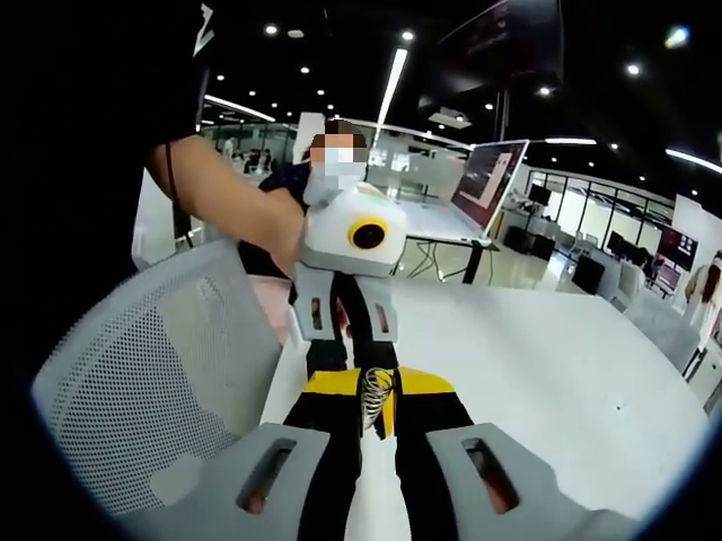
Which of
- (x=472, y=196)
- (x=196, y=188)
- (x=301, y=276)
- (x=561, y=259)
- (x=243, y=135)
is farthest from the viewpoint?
(x=243, y=135)

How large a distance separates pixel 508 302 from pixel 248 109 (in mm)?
6545

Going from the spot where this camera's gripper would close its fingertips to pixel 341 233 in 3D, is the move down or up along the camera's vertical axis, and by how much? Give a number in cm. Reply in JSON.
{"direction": "up", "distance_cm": 8.3}

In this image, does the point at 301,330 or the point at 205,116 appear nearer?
the point at 301,330

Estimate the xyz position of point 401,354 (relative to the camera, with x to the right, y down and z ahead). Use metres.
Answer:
(0.046, 0.137, 0.348)

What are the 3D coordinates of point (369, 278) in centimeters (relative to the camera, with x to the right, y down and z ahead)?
(-0.2, 1.1, 19.8)

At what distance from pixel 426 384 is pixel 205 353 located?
21.3 cm

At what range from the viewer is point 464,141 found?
5.188 metres

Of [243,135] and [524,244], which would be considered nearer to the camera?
[524,244]

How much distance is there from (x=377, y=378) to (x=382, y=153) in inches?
233.75

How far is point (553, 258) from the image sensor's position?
13.969 feet

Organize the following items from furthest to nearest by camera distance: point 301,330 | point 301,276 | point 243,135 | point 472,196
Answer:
point 243,135 > point 472,196 > point 301,276 > point 301,330

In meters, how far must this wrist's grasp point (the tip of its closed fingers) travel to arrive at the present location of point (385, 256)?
0.086

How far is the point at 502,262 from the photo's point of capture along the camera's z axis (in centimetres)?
361.1

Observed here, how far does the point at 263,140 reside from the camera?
15.963 feet

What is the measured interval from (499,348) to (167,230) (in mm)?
2770

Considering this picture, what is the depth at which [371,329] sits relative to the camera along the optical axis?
0.554ft

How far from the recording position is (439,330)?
416 millimetres

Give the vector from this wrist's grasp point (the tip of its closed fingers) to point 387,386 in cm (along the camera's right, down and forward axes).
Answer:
(0.6, 1.7, 1.6)

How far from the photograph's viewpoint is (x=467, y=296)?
55.9 centimetres

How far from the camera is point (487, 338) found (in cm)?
40.9

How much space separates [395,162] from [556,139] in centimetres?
393.6

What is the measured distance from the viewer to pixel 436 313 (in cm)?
47.1

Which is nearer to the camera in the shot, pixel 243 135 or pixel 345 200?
pixel 345 200

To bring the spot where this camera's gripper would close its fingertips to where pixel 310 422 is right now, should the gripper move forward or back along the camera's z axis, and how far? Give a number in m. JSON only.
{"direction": "back", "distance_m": 0.060}

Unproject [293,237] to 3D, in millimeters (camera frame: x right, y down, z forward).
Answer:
(-80, -29, 238)

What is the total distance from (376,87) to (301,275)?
17.392ft
